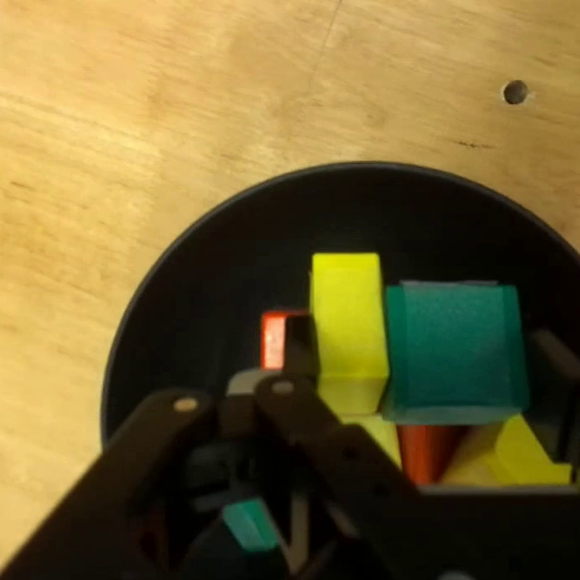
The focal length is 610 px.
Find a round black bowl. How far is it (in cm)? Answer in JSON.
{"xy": [513, 252], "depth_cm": 20.7}
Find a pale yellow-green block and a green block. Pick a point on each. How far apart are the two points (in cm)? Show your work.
Pale yellow-green block: pixel (347, 277), depth ≈ 17.0 cm
Green block: pixel (454, 335), depth ≈ 15.8 cm
Gap in the image plane ≈ 3.1 cm
Depth gap = 17.0 − 15.8 = 1.2 cm
Total distance = √(gap in the image plane² + depth gap²) = √(3.1² + 1.2²) = 3.3 cm
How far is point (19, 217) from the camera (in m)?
0.276
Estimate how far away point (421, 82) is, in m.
0.248
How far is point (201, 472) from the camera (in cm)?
11.1
